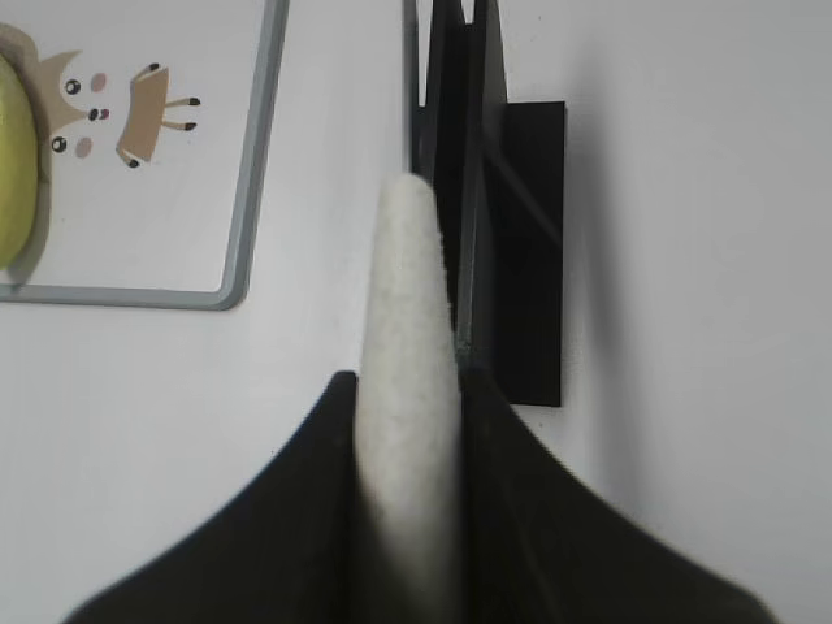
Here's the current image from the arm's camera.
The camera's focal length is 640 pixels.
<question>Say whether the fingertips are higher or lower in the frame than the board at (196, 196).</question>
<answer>Lower.</answer>
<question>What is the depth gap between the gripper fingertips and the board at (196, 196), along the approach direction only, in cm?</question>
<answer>~25.0 centimetres.</answer>
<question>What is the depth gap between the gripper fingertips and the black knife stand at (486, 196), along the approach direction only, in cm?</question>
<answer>~11.8 centimetres.</answer>
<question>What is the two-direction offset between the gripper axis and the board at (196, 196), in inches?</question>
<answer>Left 4.5 inches; down 1.1 inches.</answer>
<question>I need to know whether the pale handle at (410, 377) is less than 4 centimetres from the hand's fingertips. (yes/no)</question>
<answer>Yes.</answer>
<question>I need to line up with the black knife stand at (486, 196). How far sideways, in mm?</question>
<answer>Right 29 millimetres.</answer>
